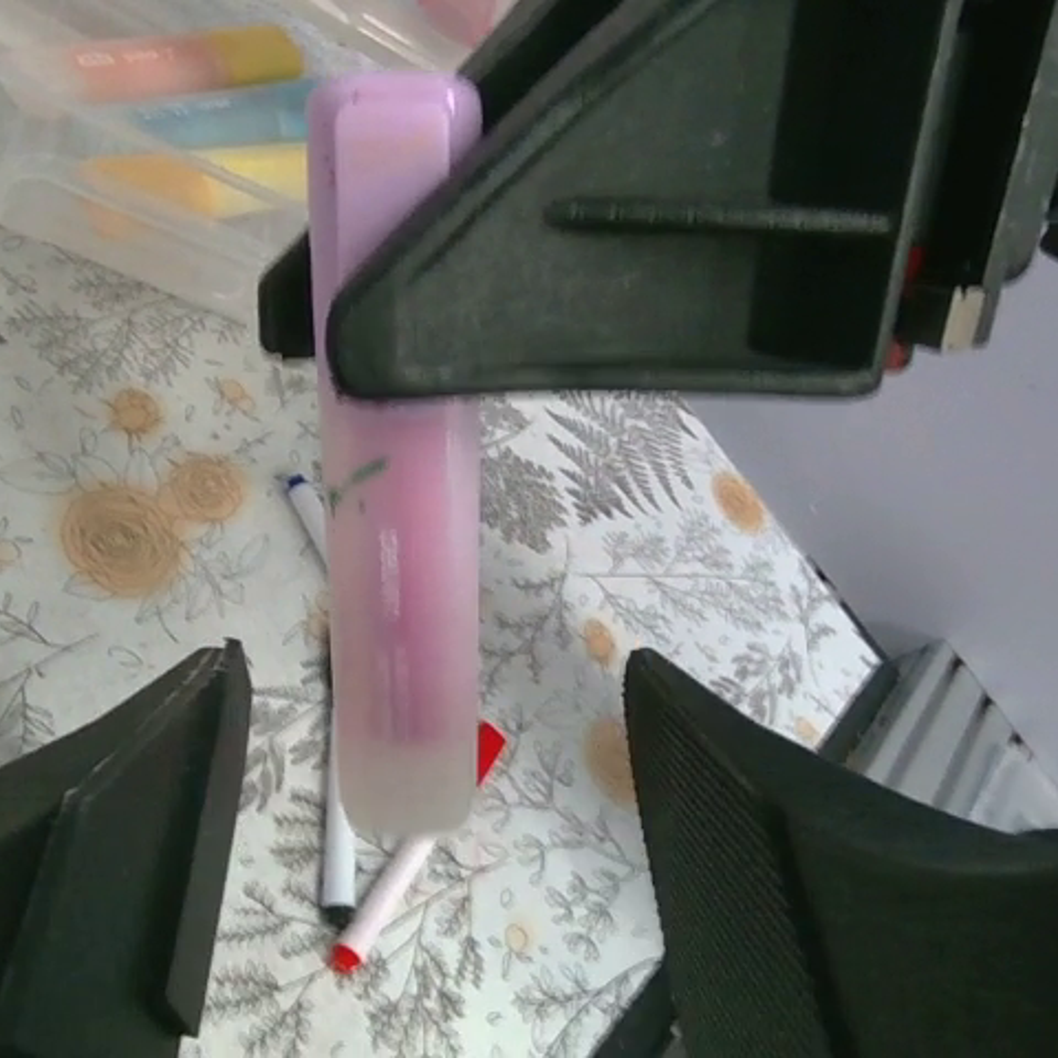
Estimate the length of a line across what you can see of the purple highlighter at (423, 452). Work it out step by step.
Actual span ≈ 2.2 cm
Endpoints: (322, 452), (479, 452)
Span in pixels = 479 - 322 = 157 px
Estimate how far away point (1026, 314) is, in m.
0.523
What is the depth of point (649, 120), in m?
0.121
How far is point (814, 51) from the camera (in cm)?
12.7
